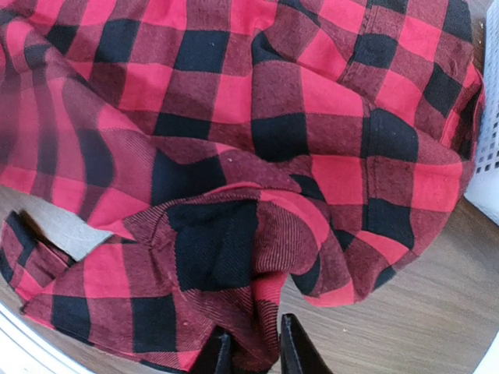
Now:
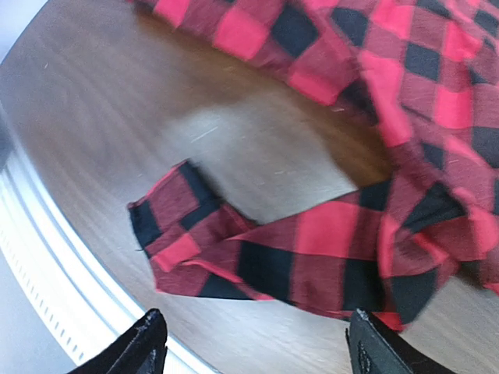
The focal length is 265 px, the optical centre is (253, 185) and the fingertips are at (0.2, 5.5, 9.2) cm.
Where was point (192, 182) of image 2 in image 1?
[16, 230]
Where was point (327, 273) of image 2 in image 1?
[117, 315]
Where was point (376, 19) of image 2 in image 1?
[150, 16]
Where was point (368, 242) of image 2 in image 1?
[144, 279]
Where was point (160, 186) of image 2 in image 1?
[2, 234]
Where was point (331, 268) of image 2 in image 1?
[120, 309]
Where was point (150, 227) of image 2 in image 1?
[6, 268]
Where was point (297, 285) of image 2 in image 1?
[94, 327]
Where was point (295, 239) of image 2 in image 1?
[85, 285]
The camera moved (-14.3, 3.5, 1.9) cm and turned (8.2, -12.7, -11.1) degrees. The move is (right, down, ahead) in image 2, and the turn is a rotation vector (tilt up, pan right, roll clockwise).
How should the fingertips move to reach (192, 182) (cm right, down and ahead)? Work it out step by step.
In image 1: (16, 230)
Lens distortion: too large to triangulate
Depth ≈ 19.6 cm
Right of the camera = (x - centre x) × depth / focal length = (192 - 253) × 19.6 / 265 = -4.5 cm
Down from the camera = (y - centre y) × depth / focal length = (182 - 185) × 19.6 / 265 = -0.2 cm
From the fingertips = (right, down, depth) - fingertips = (-4.5, -0.2, 19.6) - (0.2, 5.5, 9.2) = (-4.7, -5.7, 10.4) cm
Between the fingers? no
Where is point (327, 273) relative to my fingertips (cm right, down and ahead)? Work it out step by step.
In image 1: (117, 315)
Lens distortion: too large to triangulate
Depth ≈ 17.3 cm
Right of the camera ≈ 5.1 cm
Down from the camera ≈ 6.2 cm
From the fingertips = (right, down, depth) - fingertips = (5.1, 6.2, 17.3) - (0.2, 5.5, 9.2) = (4.9, 0.7, 8.1) cm
Between the fingers? no
